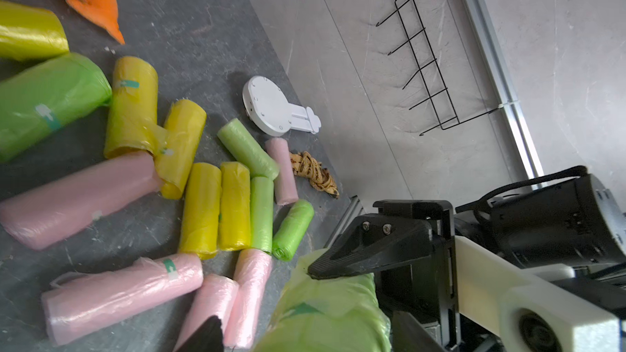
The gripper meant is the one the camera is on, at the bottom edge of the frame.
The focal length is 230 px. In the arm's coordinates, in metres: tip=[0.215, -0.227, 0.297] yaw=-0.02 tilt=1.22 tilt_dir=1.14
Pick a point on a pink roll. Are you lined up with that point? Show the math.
Pink roll: at (50, 212)
Where the gripper would land if lowered vertically: (120, 345)
Error right in the image ≈ -0.103 m
Error up in the image ≈ 0.098 m
Image right, in the arm's axes = (cos(yaw), sin(yaw)) = (cos(-0.02), sin(-0.02)) = (1.000, -0.020)
Image up, in the arm's axes = (-sin(yaw), cos(yaw)) = (0.020, 1.000)
Move = error right × image right + error up × image up = -0.103 × (1.000, -0.020) + 0.098 × (0.020, 1.000) = (-0.101, 0.100) m
Target = tip + move = (0.215, -0.227) + (-0.101, 0.100) = (0.114, -0.127) m
Distance to move = √((-0.101)² + 0.100²) = 0.142 m
Lined up (within 0.02 m)? 0.142 ≥ 0.02, so no
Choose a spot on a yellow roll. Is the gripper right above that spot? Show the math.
Yellow roll: at (234, 206)
Where the gripper would land if lowered vertically: (120, 345)
Error right in the image ≈ 0.075 m
Error up in the image ≈ 0.179 m
Image right, in the arm's axes = (cos(yaw), sin(yaw)) = (cos(-0.02), sin(-0.02)) = (1.000, -0.020)
Image up, in the arm's axes = (-sin(yaw), cos(yaw)) = (0.020, 1.000)
Move = error right × image right + error up × image up = 0.075 × (1.000, -0.020) + 0.179 × (0.020, 1.000) = (0.079, 0.177) m
Target = tip + move = (0.215, -0.227) + (0.079, 0.177) = (0.294, -0.050) m
Distance to move = √(0.079² + 0.177²) = 0.194 m
Lined up (within 0.02 m)? 0.194 ≥ 0.02, so no
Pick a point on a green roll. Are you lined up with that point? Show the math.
Green roll: at (287, 238)
Where the gripper would land if lowered vertically: (120, 345)
Error right in the image ≈ 0.206 m
Error up in the image ≈ 0.174 m
Image right, in the arm's axes = (cos(yaw), sin(yaw)) = (cos(-0.02), sin(-0.02)) = (1.000, -0.020)
Image up, in the arm's axes = (-sin(yaw), cos(yaw)) = (0.020, 1.000)
Move = error right × image right + error up × image up = 0.206 × (1.000, -0.020) + 0.174 × (0.020, 1.000) = (0.209, 0.170) m
Target = tip + move = (0.215, -0.227) + (0.209, 0.170) = (0.424, -0.057) m
Distance to move = √(0.209² + 0.170²) = 0.269 m
Lined up (within 0.02 m)? 0.269 ≥ 0.02, so no
